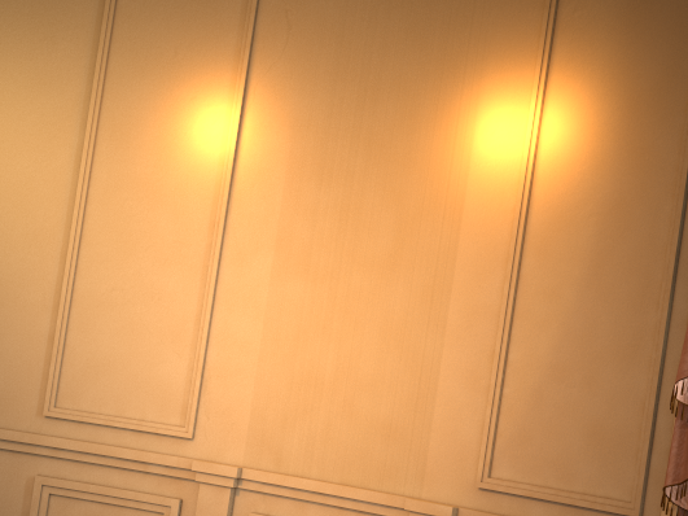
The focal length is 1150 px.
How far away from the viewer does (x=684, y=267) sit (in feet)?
12.5

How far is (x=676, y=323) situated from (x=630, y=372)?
234 millimetres

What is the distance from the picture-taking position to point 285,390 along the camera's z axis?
478cm

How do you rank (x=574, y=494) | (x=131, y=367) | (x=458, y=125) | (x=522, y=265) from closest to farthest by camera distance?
(x=574, y=494) < (x=522, y=265) < (x=458, y=125) < (x=131, y=367)

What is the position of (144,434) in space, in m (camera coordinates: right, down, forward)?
(-0.87, 0.77, 4.96)

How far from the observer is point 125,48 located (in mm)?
5256

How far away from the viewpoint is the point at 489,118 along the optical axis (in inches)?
179

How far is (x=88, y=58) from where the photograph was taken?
5269 mm

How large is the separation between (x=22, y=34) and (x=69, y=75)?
286mm

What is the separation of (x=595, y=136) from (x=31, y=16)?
2.63m

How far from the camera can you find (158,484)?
16.1ft

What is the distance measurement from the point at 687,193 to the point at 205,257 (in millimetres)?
2094

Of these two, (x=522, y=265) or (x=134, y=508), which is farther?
(x=134, y=508)

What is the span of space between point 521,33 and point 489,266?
0.90 m

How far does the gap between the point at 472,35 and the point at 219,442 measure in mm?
1958

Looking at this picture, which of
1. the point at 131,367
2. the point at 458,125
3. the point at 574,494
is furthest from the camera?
the point at 131,367

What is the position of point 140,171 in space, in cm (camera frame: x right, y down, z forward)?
(-90, -38, 516)

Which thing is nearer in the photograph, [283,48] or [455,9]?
[455,9]

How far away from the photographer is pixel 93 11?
209 inches

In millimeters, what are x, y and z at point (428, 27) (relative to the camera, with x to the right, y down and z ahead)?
(338, -920, 4792)

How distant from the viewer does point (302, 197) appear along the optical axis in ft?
16.1

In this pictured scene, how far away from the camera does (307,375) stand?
475 centimetres

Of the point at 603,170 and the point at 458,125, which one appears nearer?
the point at 603,170
